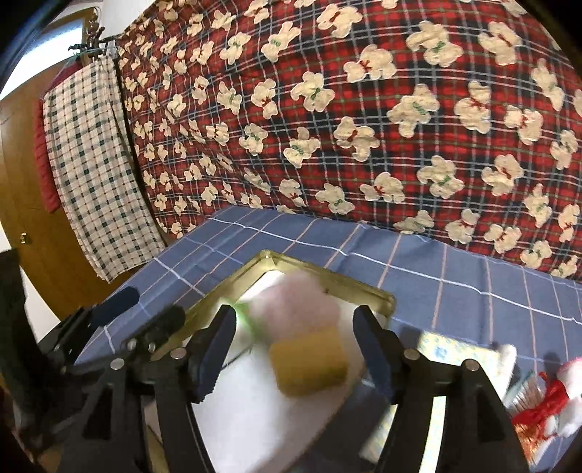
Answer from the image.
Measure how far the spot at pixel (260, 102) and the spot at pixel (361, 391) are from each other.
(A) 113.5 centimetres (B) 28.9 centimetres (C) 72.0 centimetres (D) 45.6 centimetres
(D)

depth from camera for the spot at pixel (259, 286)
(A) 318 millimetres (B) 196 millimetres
(A)

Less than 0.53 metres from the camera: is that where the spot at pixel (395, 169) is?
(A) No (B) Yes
(B)

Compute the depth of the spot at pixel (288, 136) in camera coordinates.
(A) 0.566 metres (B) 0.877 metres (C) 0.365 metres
(C)

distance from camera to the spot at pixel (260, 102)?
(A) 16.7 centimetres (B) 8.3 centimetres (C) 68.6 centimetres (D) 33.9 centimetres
(D)

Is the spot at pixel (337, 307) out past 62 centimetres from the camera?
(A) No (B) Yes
(A)

